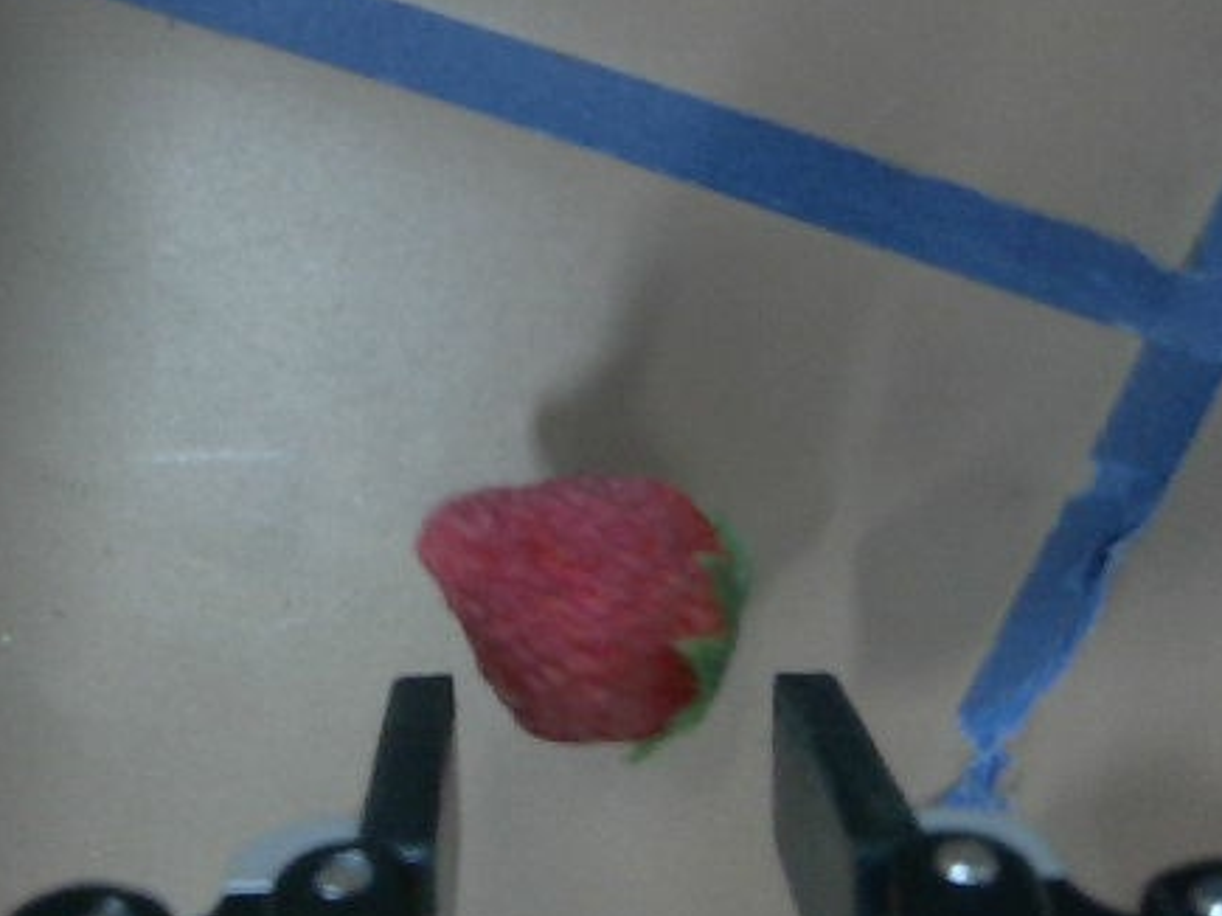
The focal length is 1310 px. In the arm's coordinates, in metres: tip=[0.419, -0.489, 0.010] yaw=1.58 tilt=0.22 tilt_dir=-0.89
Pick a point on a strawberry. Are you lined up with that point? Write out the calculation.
Strawberry: pixel (585, 608)
Spot straight below the gripper: (625, 695)
Error right in the picture ~ -0.002 m
Error up in the picture ~ 0.026 m
Picture right, in the arm's axes = (cos(yaw), sin(yaw)) = (cos(1.58), sin(1.58)) = (-0.009, 1.000)
Picture up, in the arm's axes = (-sin(yaw), cos(yaw)) = (-1.000, -0.009)
Move = error right * picture right + error up * picture up = -0.002 * (-0.009, 1.000) + 0.026 * (-1.000, -0.009) = (-0.026, -0.002) m
Goal = tip + move = (0.419, -0.489) + (-0.026, -0.002) = (0.393, -0.491) m
Length of the move = sqrt((-0.026)**2 + (-0.002)**2) = 0.026 m
Lined up (within 0.02 m)? 0.026 >= 0.02, so no
